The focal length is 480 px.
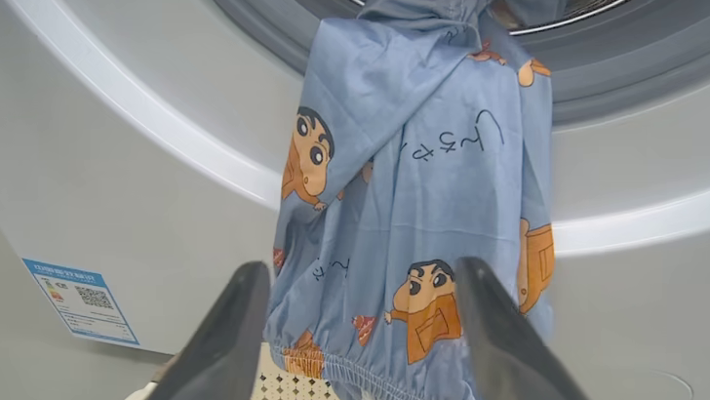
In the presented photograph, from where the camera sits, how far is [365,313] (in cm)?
25.0

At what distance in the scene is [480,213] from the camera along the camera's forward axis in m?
0.220

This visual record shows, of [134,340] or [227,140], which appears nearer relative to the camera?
[227,140]

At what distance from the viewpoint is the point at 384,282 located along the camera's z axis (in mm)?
241

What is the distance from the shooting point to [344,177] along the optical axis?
228mm

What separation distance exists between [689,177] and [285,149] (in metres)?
0.219

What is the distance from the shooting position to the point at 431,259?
0.748 feet

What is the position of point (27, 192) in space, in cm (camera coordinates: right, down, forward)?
(-20.4, -0.5, 29.3)

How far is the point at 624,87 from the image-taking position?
0.725ft

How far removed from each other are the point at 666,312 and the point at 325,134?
9.46 inches

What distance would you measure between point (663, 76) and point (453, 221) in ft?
0.382

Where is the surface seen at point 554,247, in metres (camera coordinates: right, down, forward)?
(0.115, 0.027, 0.276)

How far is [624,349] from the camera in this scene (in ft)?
1.073

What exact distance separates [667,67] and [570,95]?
42 millimetres

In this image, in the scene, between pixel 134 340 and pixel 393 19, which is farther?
pixel 134 340

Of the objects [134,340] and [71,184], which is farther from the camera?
[134,340]

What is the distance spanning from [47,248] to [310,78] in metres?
0.241

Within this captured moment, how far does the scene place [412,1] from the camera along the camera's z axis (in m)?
0.226

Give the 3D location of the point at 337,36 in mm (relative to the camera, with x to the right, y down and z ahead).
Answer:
(-8, -75, 216)

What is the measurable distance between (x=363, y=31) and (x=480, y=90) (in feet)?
0.197

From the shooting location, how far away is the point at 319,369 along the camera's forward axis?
276mm
